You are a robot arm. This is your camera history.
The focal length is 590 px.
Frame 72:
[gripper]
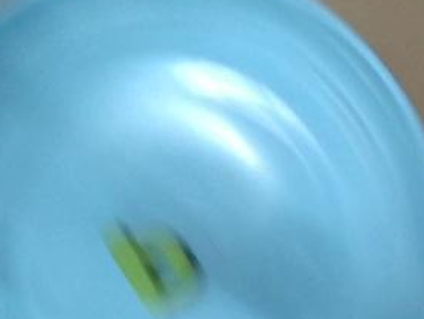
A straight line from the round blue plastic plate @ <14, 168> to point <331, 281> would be 12.3 centimeters long.
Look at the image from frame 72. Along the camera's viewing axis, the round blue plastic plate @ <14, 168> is 22.6 centimeters out.
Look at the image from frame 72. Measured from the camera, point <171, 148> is 21.6 centimeters away.
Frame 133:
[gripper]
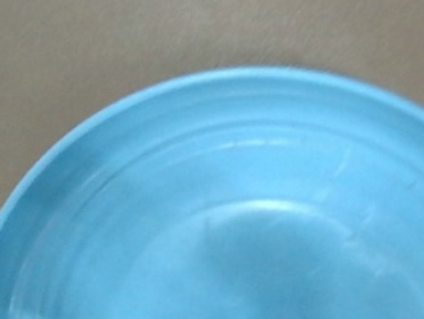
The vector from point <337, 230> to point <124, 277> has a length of 7.4 centimeters.
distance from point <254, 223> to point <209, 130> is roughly 3.3 centimeters
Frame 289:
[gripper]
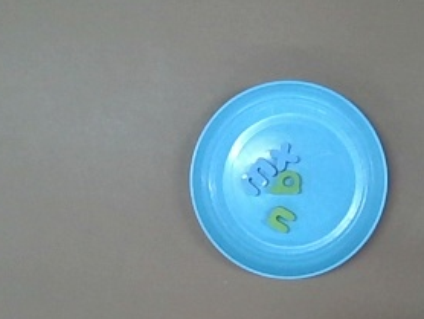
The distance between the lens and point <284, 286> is 61.4 centimeters.
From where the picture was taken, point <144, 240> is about 63.9 centimeters away.
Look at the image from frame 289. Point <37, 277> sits 65.6 centimeters from the camera.
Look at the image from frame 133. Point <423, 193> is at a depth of 17.4 centimeters.
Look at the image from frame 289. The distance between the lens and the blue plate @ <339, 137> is 60.3 centimeters.
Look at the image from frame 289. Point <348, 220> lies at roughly 59.7 centimeters from the camera.
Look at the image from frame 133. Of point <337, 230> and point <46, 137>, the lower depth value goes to point <337, 230>.
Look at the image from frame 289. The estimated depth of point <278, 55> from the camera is 62.2 centimeters.
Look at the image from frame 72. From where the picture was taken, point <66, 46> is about 21.5 centimeters away.
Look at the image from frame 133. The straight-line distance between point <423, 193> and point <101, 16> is 12.1 centimeters.
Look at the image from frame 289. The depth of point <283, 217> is 61.0 centimeters.
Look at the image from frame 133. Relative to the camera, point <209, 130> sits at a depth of 18.8 centimeters.
